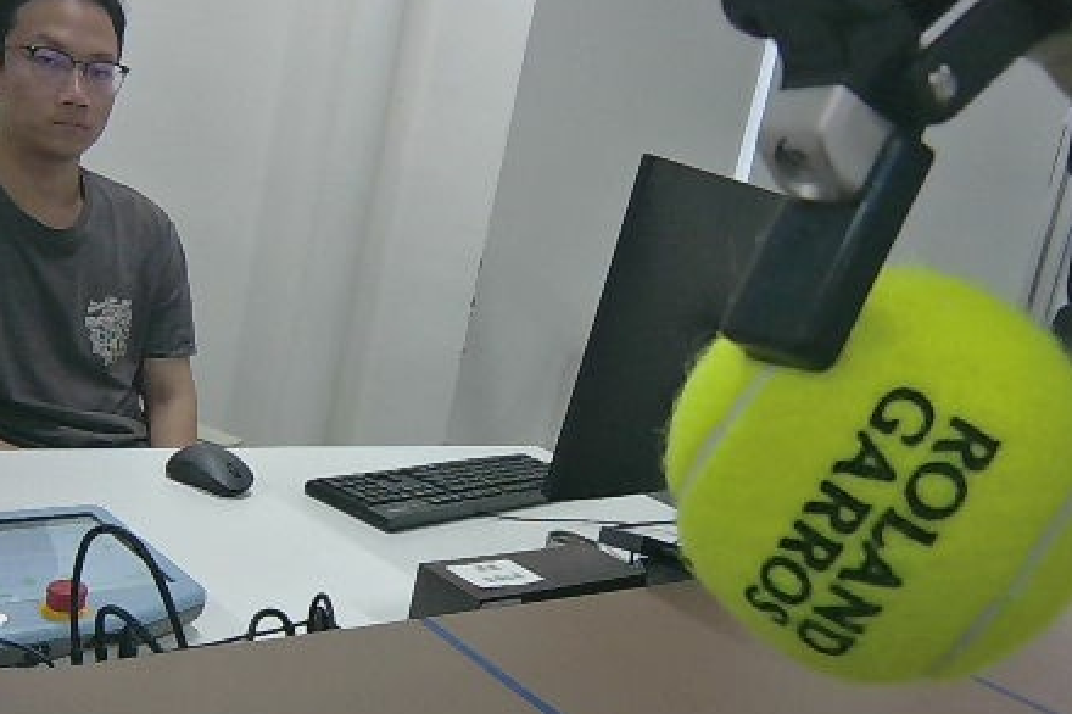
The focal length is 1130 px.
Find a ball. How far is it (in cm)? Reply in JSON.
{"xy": [892, 512], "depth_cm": 17.1}
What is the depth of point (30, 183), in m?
1.547
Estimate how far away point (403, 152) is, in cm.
255.6
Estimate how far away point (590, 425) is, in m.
1.008
